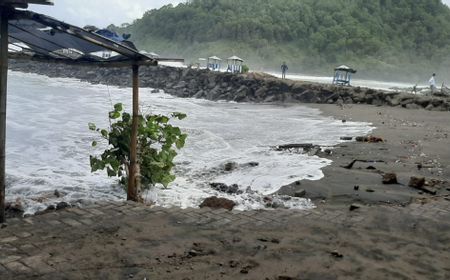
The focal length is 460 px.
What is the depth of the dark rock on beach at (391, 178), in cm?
711.9
